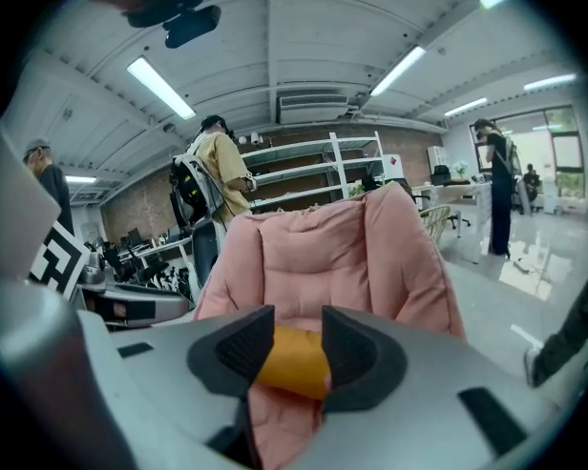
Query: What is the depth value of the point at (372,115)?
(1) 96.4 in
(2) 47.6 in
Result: 1
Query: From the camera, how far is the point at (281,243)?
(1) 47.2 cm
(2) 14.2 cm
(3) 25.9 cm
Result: 1
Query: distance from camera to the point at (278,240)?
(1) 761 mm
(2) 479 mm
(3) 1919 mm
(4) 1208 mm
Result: 2
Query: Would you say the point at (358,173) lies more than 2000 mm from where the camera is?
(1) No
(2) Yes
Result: 2
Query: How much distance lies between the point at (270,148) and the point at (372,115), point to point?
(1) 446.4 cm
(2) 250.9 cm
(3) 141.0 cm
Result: 2
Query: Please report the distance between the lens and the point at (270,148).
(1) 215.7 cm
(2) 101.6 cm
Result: 1
